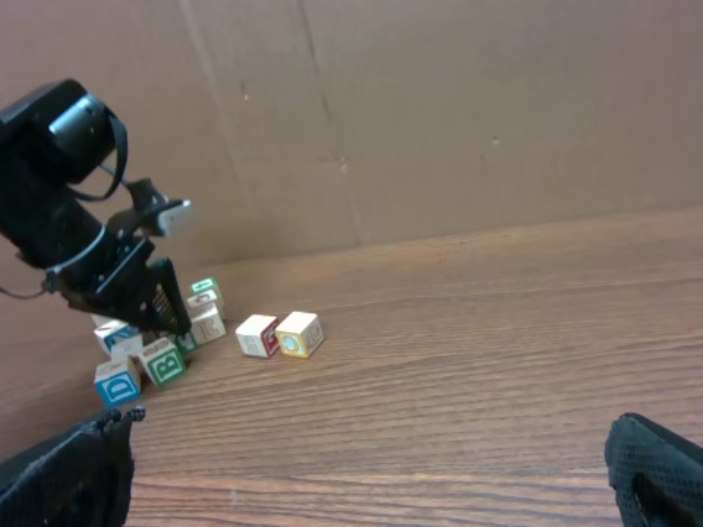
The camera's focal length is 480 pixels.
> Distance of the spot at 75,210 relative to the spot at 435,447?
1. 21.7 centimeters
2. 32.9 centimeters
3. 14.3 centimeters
2.
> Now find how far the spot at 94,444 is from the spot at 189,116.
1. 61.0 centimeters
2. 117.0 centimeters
1.
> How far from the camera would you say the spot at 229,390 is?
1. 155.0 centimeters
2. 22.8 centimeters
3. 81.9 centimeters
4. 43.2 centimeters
4.
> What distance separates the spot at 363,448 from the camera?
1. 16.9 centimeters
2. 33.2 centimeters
2.
